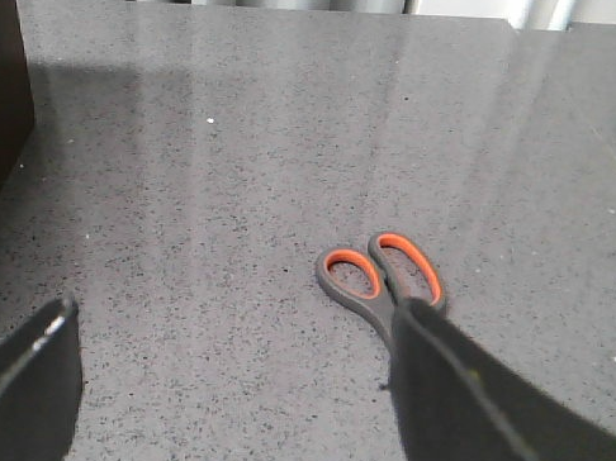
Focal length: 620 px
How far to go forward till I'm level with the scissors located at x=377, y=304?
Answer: 223 mm
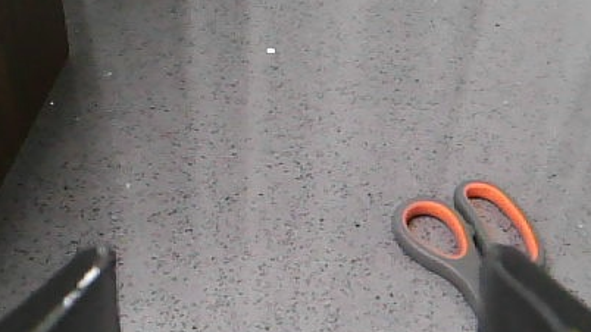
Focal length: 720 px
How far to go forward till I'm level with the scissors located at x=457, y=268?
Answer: 219 mm
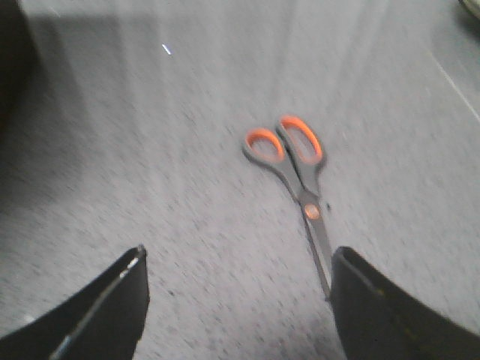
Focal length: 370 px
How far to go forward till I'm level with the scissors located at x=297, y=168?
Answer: 221 mm
